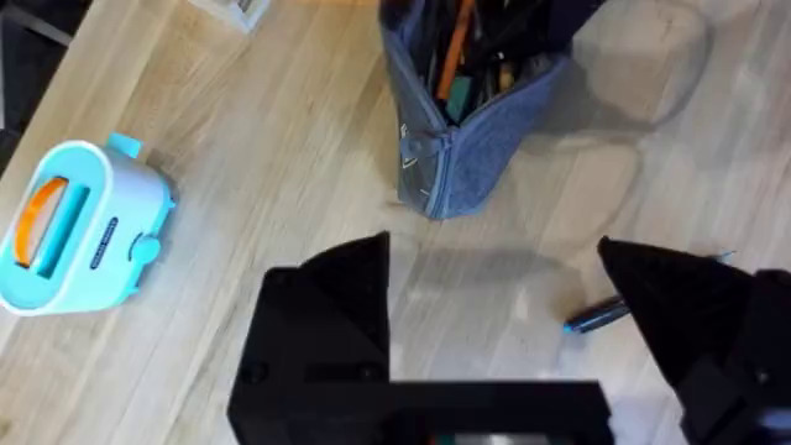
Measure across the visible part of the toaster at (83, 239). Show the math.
Physical span: about 14.6 cm
Edge pixels: (50, 313), (131, 137)
Apparent span = sqrt((131 - 50)^2 + (313 - 137)^2) = 194 px
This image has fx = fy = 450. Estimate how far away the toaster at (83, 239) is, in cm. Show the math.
Distance from the camera = focal length * physical span / apparent span = 450 * 14.6 / 194 = 33.9 cm
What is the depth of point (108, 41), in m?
0.46
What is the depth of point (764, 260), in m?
0.36
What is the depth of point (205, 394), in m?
0.40
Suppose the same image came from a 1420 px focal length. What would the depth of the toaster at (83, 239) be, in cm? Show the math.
Distance from the camera = focal length * physical span / apparent span = 1420 * 14.6 / 194 = 106.9 cm
